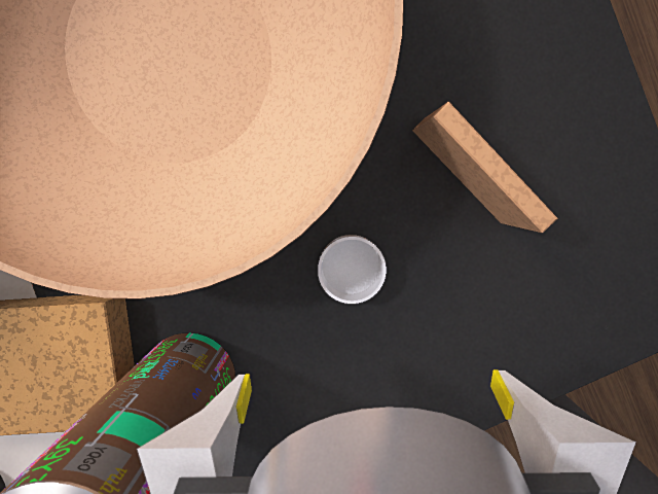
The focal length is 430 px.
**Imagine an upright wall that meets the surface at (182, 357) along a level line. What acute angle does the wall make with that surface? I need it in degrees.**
0

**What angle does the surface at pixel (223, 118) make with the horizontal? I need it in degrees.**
0

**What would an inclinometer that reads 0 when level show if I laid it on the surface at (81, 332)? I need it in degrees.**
0

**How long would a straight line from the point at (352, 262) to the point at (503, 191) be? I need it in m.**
0.089

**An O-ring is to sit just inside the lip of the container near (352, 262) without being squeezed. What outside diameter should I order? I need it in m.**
0.033

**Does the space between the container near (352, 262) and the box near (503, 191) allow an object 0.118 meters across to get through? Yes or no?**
no

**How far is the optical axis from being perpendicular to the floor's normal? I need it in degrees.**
82

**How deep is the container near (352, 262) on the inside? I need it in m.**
0.013

